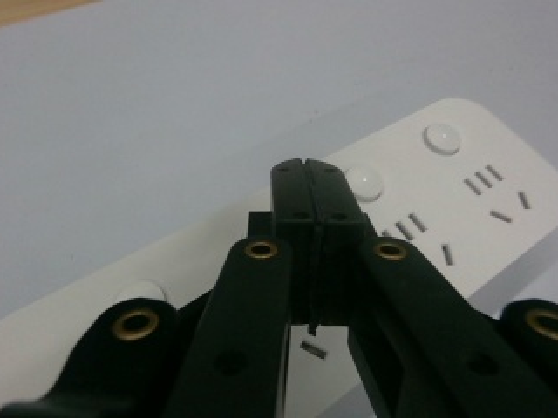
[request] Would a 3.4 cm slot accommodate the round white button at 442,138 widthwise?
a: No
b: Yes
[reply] b: Yes
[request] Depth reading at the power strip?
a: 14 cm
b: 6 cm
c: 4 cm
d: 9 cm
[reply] a: 14 cm
